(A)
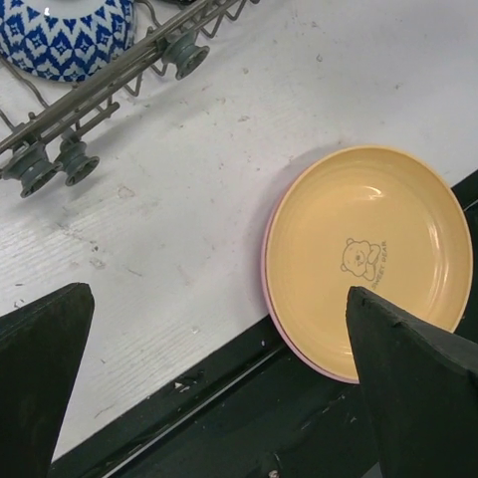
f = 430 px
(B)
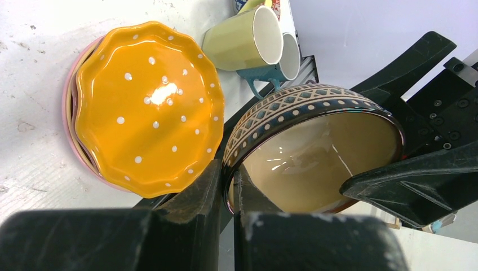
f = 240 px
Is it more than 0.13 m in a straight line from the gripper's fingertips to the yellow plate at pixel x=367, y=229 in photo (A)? yes
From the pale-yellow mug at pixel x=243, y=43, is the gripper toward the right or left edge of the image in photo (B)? left
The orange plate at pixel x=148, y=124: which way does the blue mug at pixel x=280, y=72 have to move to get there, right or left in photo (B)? left
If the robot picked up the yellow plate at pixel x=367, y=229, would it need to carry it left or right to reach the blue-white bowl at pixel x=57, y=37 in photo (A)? left
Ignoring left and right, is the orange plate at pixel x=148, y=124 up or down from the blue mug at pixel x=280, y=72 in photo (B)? down
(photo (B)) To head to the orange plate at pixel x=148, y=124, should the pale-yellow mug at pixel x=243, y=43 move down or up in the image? down
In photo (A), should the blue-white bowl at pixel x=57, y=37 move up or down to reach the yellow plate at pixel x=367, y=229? down
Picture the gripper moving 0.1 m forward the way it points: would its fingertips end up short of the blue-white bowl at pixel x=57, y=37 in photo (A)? yes
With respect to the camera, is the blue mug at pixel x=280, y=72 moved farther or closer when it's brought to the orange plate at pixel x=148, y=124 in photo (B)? closer
